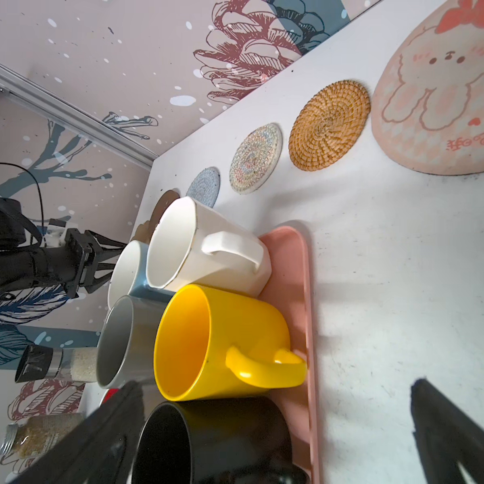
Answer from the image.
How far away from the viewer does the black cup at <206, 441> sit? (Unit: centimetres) ~17.9 cm
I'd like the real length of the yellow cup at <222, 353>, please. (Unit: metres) ~0.117 m
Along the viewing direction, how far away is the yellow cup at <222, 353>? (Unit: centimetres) ~19.1 cm
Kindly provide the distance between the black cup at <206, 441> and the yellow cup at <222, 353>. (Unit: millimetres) ~51 mm
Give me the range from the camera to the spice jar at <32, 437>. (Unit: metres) ~0.474 m
